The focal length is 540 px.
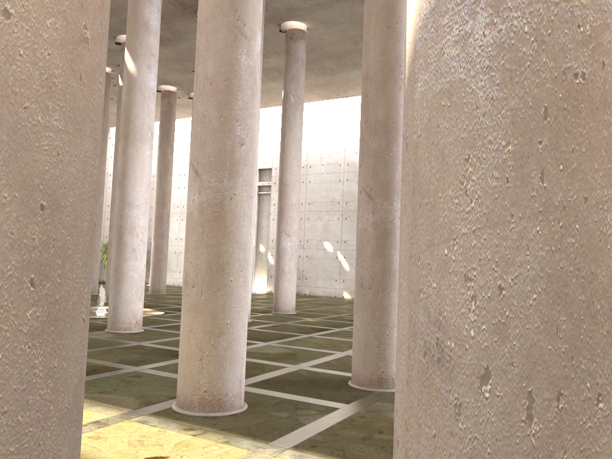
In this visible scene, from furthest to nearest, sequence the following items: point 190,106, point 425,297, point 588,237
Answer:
point 190,106
point 425,297
point 588,237

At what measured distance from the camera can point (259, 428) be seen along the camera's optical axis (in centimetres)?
567

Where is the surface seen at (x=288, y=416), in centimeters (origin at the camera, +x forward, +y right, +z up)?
(619, -20, -214)

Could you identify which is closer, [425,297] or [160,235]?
[425,297]

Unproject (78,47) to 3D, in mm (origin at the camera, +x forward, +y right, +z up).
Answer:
(1982, -835, 666)

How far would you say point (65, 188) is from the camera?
1.93 m

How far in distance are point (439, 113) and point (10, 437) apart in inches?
68.4

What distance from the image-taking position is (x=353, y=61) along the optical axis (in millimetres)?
23101

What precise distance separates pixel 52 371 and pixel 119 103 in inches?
837

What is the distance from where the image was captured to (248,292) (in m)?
6.53

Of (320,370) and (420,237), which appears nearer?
(420,237)

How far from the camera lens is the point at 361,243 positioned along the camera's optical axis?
26.1 feet

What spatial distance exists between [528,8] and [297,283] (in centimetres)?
2916

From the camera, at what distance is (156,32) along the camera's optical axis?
13259 mm

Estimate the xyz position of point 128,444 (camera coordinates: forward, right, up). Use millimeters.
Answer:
(5024, -1645, -1999)

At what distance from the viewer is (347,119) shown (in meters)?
29.7

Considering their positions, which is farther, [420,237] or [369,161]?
[369,161]

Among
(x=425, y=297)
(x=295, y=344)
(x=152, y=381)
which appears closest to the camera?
(x=425, y=297)

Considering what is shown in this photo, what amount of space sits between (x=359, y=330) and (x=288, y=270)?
37.1 feet

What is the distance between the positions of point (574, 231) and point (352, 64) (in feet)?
76.1

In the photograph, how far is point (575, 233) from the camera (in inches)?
59.3

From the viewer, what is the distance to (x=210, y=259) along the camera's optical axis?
6200mm

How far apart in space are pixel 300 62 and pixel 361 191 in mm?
12868
